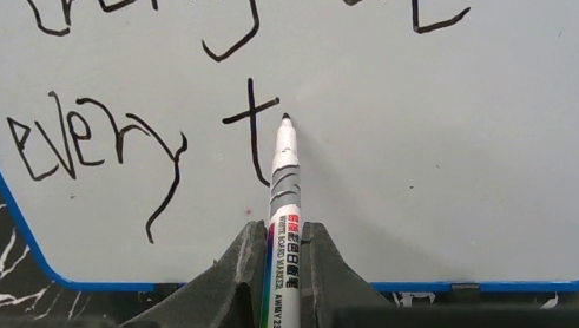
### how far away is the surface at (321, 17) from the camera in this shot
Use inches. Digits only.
7.4

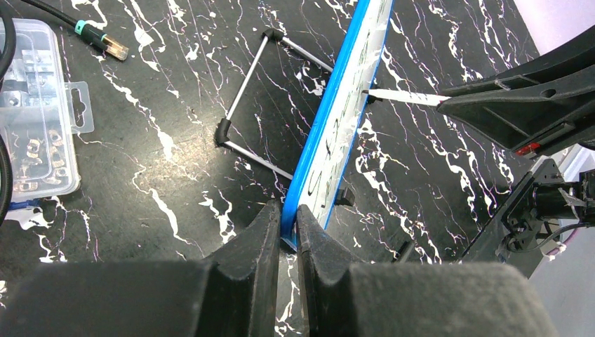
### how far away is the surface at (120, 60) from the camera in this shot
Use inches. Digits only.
11.3

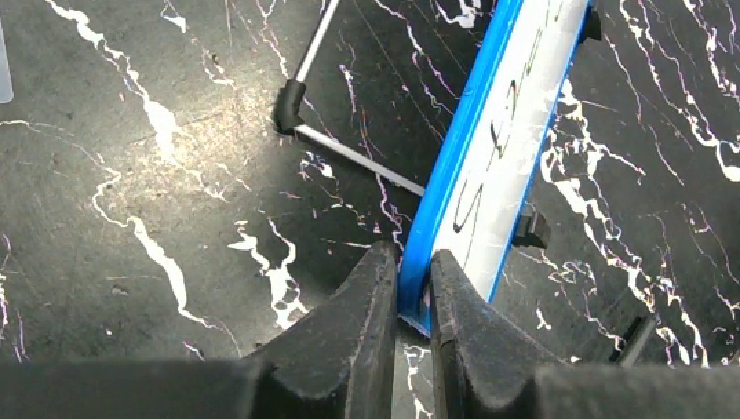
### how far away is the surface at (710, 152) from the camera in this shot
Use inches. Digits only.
17.1

